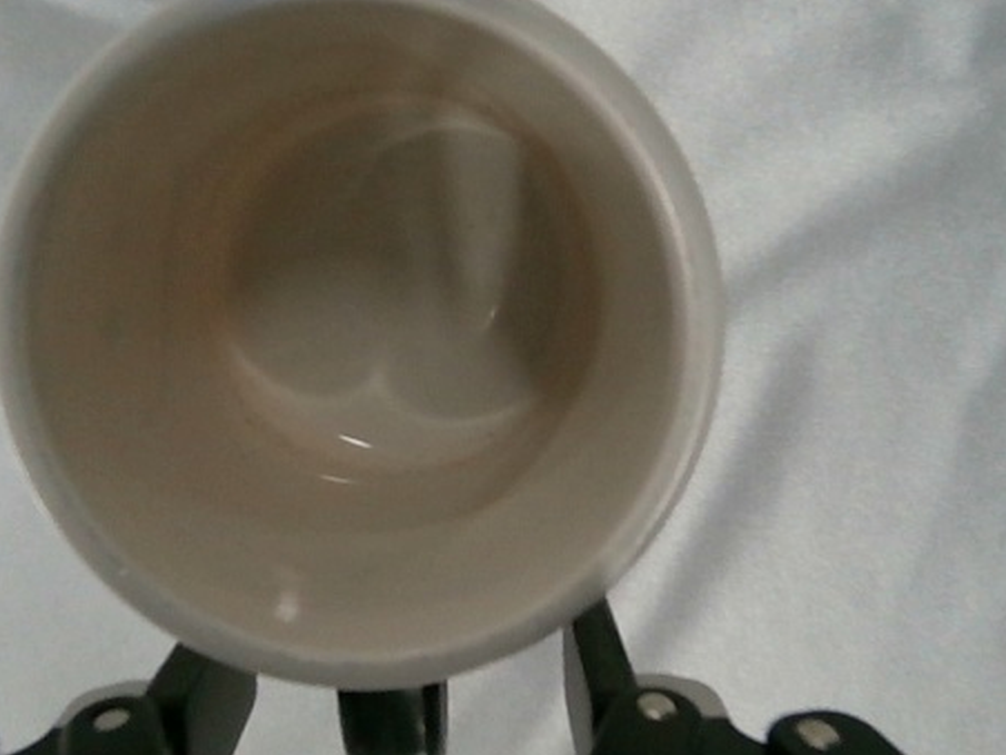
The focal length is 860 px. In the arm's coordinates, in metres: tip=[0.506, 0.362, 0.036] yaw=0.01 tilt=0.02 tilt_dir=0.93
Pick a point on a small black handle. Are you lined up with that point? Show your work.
Small black handle: at (395, 724)
Where the gripper would land: (407, 622)
Offset right in the image ≈ 0.001 m
Offset up in the image ≈ 0.006 m (as if seen from straight overhead; perspective puts the point's pixel below the landing spot)
Image right, in the arm's axes = (cos(yaw), sin(yaw)) = (cos(0.01), sin(0.01)) = (1.000, 0.010)
Image up, in the arm's axes = (-sin(yaw), cos(yaw)) = (-0.010, 1.000)
Move = offset right × image right + offset up × image up = 0.001 × (1.000, 0.010) + 0.006 × (-0.010, 1.000) = (0.001, 0.006) m
Target = tip + move = (0.506, 0.362) + (0.001, 0.006) = (0.507, 0.368) m
Distance to move = √(0.001² + 0.006²) = 0.006 m
Lined up (within 0.02 m)? 0.006 < 0.02, so yes
